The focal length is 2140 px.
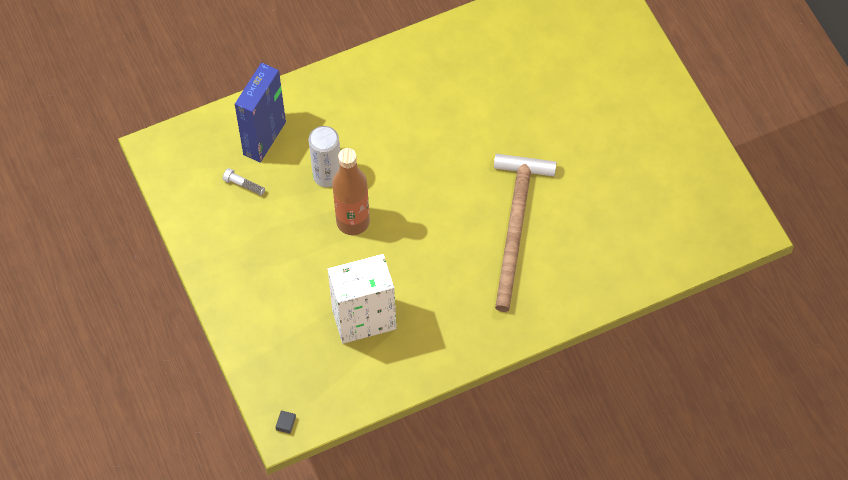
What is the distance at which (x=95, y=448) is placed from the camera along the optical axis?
4574 millimetres

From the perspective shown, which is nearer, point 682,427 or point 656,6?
point 682,427

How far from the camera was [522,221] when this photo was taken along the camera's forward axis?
3.779 metres

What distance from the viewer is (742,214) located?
380.1cm

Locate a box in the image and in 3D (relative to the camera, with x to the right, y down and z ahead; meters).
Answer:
(260, 112), at (-0.286, -0.223, 3.744)

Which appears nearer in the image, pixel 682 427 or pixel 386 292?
pixel 386 292

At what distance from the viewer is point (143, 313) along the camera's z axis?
15.491ft

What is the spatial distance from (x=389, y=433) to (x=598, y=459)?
0.450 meters

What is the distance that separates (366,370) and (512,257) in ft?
1.071

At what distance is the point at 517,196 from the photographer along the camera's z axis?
3795 millimetres

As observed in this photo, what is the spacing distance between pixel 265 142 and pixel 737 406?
133.7cm

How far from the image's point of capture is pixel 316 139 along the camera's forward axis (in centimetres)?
372.8

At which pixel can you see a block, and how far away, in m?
[285,422], 3.609 m

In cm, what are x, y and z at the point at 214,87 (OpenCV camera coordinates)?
(-48.9, -35.6, 499.2)

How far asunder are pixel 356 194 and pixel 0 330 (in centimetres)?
135.1

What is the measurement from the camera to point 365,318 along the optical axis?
363.1 centimetres

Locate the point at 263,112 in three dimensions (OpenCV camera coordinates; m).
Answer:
(-0.282, -0.224, 3.759)

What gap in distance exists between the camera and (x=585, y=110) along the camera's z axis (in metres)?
3.905
